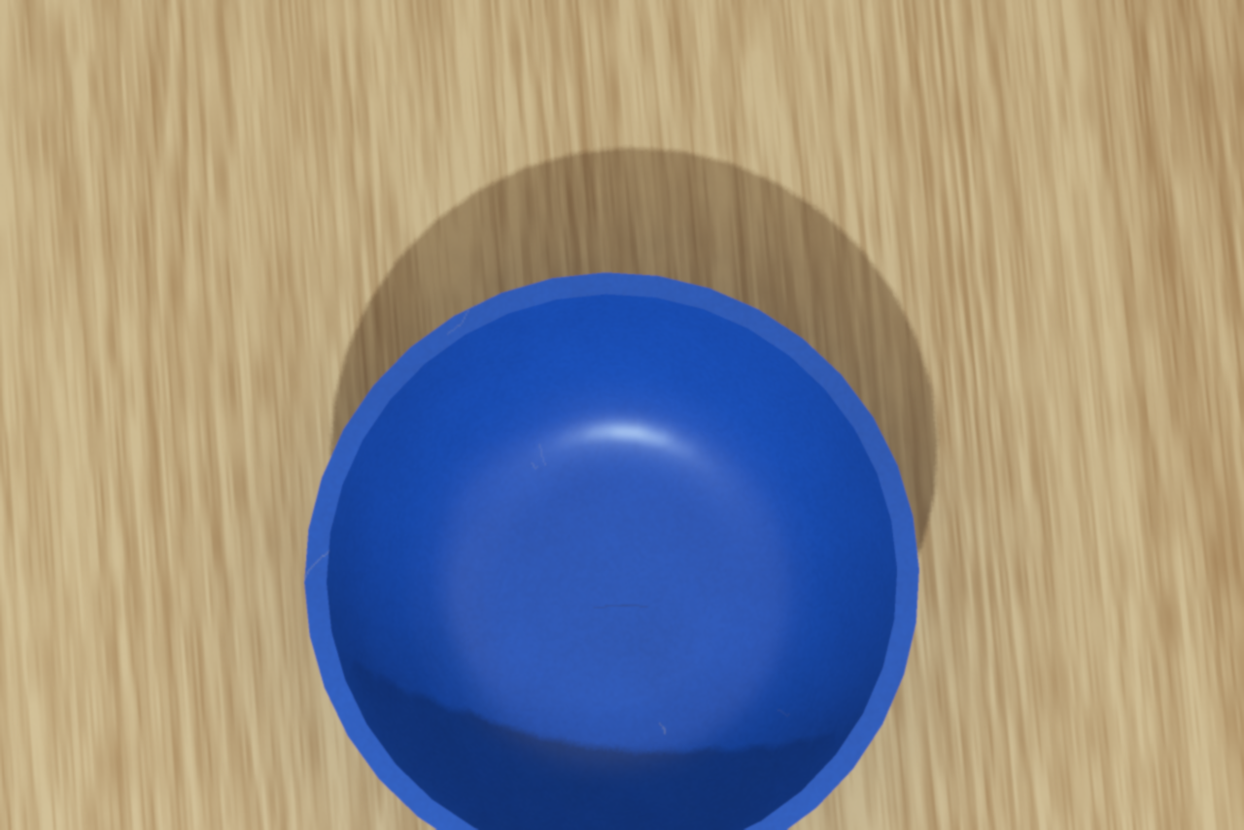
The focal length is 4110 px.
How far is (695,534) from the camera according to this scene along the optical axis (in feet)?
1.904

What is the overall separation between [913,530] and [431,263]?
0.083m

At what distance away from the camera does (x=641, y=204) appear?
59.0 centimetres

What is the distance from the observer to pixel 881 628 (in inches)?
21.99

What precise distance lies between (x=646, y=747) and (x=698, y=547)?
2.9 centimetres

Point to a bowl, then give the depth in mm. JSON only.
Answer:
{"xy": [611, 566], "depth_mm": 580}

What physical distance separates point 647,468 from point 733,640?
0.089 ft

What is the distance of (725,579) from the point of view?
57.9 centimetres

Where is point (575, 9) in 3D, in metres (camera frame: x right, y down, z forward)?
(-0.007, -0.059, 0.594)

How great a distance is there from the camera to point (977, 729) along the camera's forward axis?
22.86 inches

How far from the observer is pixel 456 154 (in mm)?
591

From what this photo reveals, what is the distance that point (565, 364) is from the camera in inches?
22.60

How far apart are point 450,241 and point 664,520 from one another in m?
0.051

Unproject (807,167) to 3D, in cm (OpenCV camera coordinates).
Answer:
(2.7, -3.6, 59.1)

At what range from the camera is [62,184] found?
591 mm
